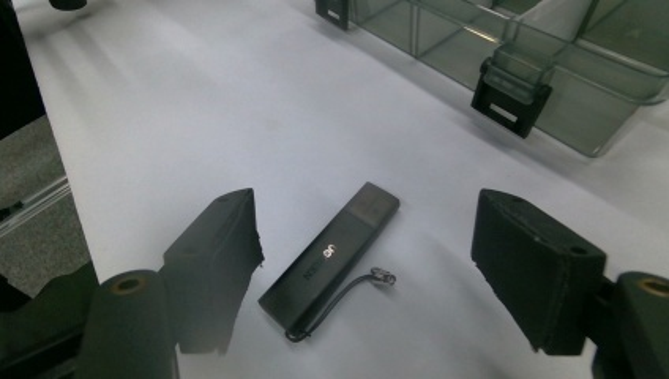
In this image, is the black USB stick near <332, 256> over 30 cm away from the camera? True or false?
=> false
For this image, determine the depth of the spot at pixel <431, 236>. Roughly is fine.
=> Maybe 13 cm.
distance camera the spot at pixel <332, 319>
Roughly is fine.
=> I'd say 12 cm.
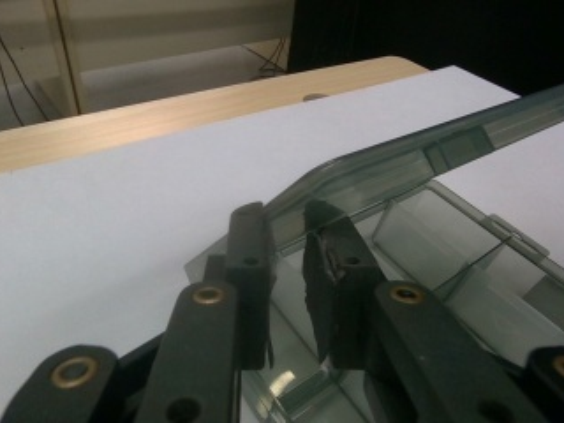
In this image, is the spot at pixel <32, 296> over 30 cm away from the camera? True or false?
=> false
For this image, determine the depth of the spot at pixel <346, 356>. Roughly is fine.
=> Maybe 8 cm.
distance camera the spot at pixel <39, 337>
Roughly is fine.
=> I'd say 20 cm.
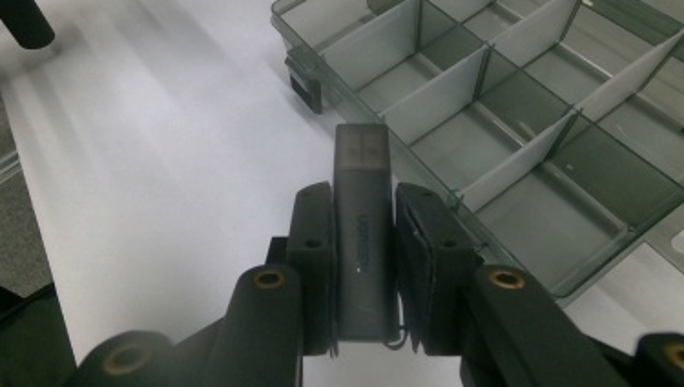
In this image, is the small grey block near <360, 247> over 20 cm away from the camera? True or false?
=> false
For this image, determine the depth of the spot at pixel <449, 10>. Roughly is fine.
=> Maybe 23 cm.
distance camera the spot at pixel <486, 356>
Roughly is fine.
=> I'd say 6 cm.
